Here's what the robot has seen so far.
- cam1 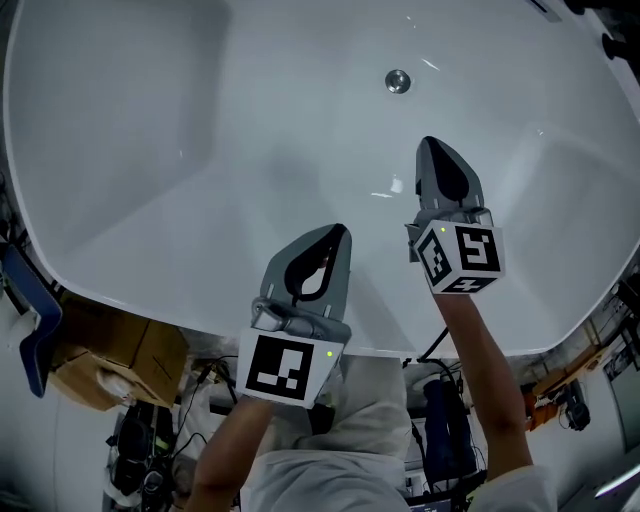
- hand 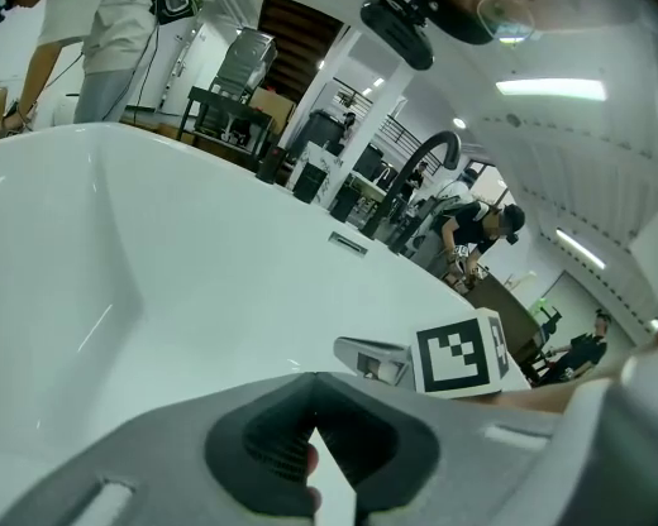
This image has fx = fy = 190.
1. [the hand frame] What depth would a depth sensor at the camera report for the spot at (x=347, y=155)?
approximately 255.7 centimeters
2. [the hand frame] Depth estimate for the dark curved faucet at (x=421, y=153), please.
approximately 40.8 centimeters
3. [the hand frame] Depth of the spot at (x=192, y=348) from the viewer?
approximately 44.0 centimeters
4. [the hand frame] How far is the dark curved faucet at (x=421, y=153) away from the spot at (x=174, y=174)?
approximately 55.9 centimeters
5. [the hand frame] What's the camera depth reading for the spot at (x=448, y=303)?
approximately 66.3 centimeters
